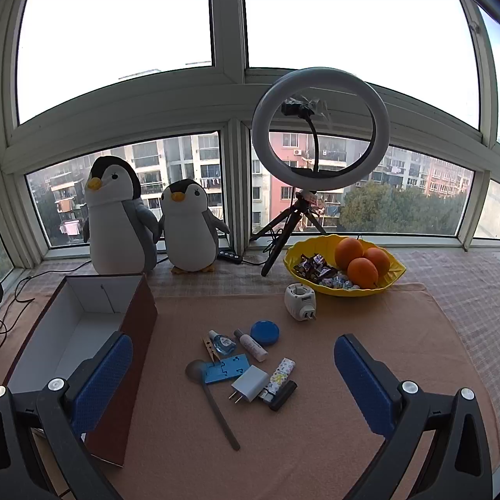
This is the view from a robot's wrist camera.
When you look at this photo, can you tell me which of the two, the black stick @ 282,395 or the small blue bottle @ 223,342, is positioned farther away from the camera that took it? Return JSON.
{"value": "small blue bottle"}
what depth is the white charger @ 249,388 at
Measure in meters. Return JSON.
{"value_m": 0.305}
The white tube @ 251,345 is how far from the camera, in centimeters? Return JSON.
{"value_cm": 37.6}
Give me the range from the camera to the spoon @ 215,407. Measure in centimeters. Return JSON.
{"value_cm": 30.3}
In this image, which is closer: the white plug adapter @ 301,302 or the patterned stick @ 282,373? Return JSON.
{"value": "patterned stick"}
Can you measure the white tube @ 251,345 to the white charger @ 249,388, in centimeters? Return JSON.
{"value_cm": 8.3}
